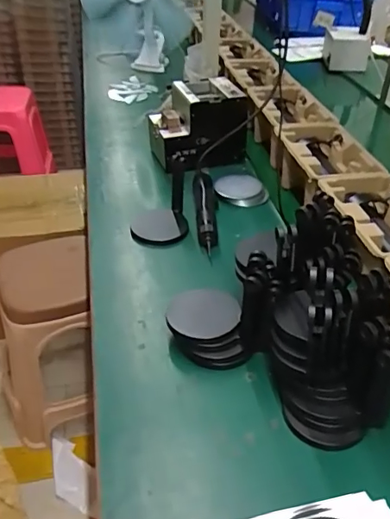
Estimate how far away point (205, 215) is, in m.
0.901
